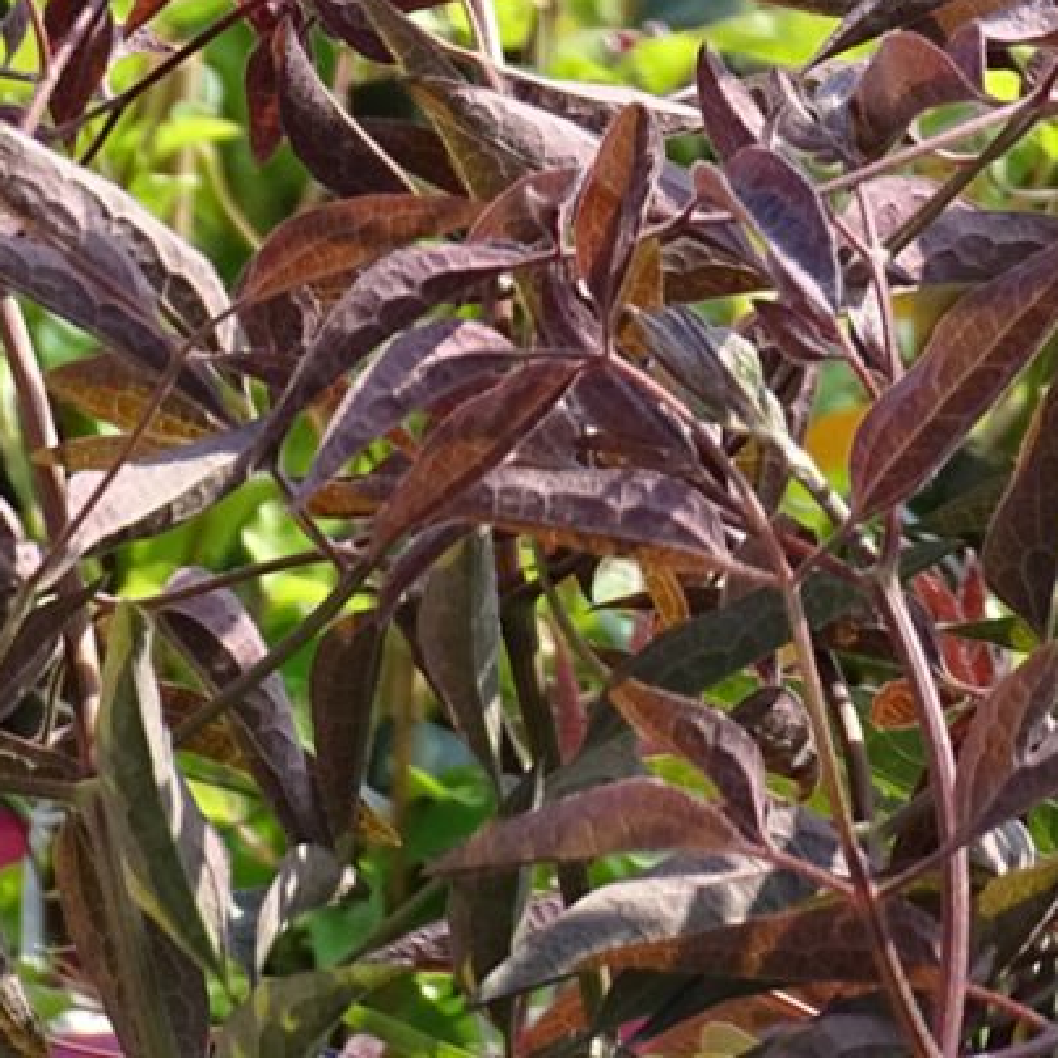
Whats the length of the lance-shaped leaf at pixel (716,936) I'd guess 0.068 m.
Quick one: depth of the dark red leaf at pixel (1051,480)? It's about 0.926 m away.
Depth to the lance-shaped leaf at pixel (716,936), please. The depth is 0.886 m.
